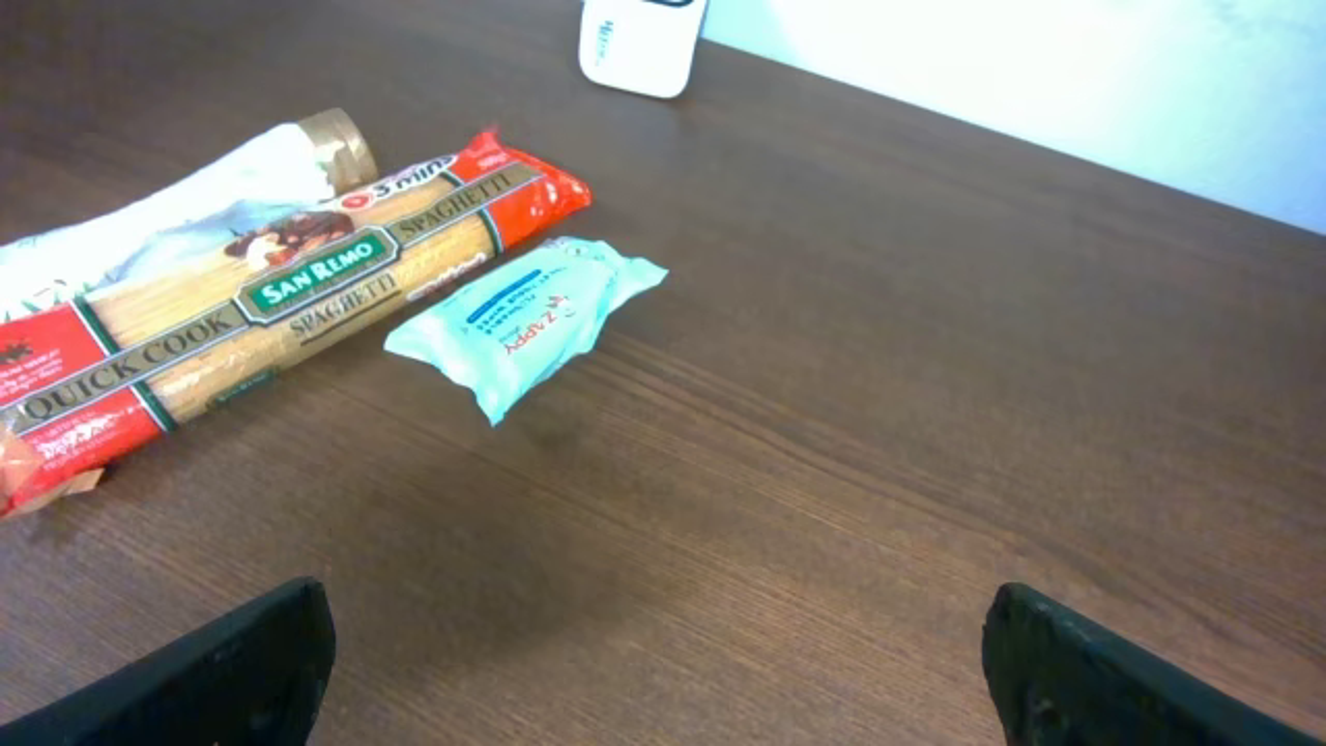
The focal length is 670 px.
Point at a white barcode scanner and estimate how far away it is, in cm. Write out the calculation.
Position in the image: (624, 48)
Endpoints: (581, 48), (695, 48)
Span in pixels = 695 - 581 = 114 px
Actual span ≈ 9.1 cm
Distance = focal length × actual span / span in pixels = 670 × 9.1 / 114 = 53.5 cm
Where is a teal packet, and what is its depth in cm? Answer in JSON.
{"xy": [519, 322], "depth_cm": 32.5}
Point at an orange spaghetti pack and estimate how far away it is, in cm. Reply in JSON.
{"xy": [135, 355], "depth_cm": 28.9}
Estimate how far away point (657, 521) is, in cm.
30.5
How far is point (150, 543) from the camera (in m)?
0.27
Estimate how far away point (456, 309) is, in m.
0.33
